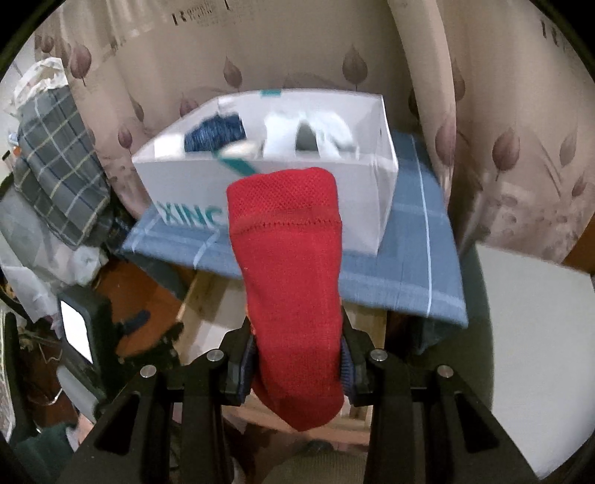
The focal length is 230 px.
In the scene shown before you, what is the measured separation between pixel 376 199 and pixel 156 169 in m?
0.228

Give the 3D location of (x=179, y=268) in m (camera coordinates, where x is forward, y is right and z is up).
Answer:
(0.398, -0.227, -0.029)

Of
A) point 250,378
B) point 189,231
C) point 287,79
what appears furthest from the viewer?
point 287,79

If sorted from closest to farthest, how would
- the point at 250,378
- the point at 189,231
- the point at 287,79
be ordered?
the point at 250,378, the point at 189,231, the point at 287,79

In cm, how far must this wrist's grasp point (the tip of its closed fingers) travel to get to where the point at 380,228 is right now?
12.4

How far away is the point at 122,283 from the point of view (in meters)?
0.808

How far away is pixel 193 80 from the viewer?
1.351 feet

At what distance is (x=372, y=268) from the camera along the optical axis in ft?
0.732

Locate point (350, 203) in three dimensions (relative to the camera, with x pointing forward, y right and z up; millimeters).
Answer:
(188, 44, 43)

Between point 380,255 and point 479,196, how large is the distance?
1.096 feet

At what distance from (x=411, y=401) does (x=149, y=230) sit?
0.356 metres

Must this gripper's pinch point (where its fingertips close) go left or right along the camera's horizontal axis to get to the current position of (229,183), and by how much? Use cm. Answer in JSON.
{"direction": "left", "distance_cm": 6.5}

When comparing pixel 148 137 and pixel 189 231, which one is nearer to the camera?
pixel 189 231

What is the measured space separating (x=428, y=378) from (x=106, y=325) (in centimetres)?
21.8

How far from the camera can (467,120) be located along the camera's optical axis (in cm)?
29.2

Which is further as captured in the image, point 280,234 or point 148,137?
point 148,137

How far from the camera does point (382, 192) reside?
6.82 inches

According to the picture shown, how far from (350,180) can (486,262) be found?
0.259m

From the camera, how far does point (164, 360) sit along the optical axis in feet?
0.626

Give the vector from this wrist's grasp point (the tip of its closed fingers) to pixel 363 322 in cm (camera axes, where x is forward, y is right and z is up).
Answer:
(28.6, 12.5, -9.6)

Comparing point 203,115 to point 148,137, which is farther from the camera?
point 148,137

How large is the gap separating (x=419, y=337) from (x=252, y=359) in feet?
1.004

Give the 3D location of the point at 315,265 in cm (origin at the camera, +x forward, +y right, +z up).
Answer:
(9.0, 0.7, -0.5)

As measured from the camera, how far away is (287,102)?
1.051ft

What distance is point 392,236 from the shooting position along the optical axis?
24.9 centimetres

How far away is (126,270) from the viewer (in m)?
0.851

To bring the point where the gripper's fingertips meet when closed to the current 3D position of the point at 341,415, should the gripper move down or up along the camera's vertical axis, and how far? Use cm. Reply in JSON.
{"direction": "down", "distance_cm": 23.1}
